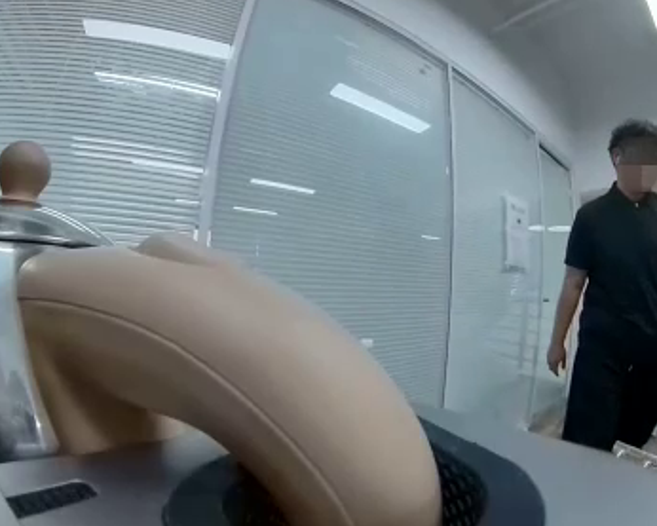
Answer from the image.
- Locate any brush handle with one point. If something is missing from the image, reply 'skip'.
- skip
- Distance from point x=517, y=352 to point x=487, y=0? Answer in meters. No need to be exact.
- 2.9 meters
